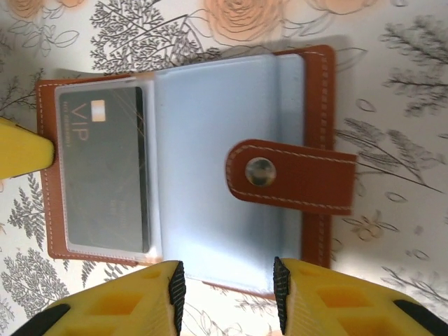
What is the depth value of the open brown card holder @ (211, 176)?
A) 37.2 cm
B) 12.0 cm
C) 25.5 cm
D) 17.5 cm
B
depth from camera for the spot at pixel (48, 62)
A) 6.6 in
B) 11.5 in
A
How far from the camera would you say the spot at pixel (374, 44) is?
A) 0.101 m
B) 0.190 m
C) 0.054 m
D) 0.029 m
A
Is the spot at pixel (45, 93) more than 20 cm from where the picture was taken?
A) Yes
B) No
B
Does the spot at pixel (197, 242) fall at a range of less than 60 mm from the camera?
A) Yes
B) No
B
